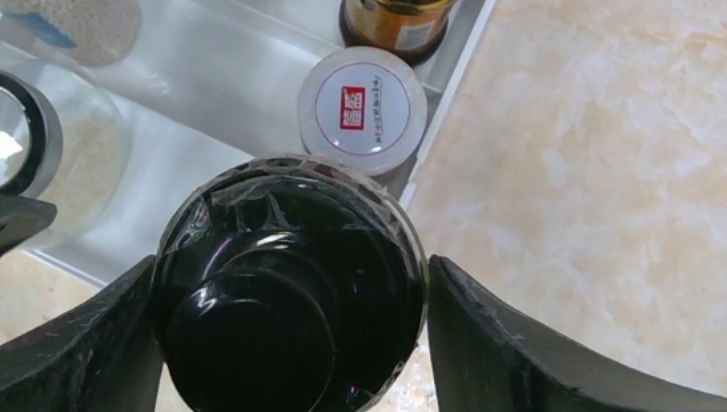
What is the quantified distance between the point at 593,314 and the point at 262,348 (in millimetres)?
322

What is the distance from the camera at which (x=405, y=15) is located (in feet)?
0.900

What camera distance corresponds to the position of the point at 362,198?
126mm

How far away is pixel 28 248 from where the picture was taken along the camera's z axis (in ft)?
1.099

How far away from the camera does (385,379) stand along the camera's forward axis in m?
0.120

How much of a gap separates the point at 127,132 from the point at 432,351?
0.288 metres

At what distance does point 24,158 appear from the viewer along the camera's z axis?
0.832 ft

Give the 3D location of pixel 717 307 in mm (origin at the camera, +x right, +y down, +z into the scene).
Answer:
(220, 63, 378)

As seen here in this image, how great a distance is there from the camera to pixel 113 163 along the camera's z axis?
0.351 meters

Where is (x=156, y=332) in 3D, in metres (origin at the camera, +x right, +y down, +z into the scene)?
(-0.044, 0.027, 0.119)

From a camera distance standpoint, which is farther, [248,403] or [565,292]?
[565,292]

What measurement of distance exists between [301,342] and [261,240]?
0.025 metres

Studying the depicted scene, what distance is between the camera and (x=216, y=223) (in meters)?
0.117

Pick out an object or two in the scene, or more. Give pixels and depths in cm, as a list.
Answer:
- black-capped round jar (285, 292): 9.6 cm

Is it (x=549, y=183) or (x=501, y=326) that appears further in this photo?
(x=549, y=183)

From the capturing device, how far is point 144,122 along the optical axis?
1.187 feet

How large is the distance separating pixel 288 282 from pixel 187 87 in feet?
0.982

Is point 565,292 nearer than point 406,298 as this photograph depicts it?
No
